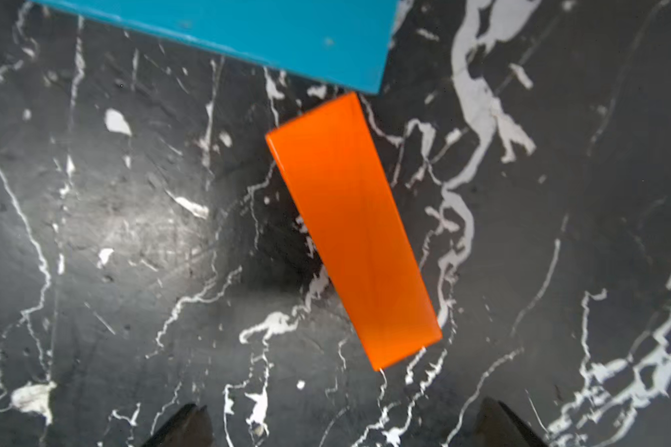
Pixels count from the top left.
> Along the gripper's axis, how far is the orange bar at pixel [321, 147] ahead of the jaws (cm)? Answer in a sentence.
To be level with the orange bar at pixel [321, 147], the gripper must still advance 3.4cm.
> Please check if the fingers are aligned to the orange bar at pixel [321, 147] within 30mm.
No
